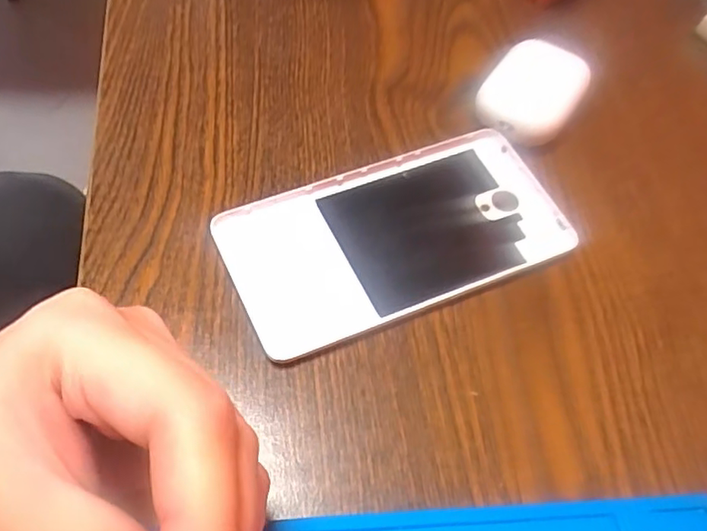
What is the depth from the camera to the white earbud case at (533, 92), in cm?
29.6
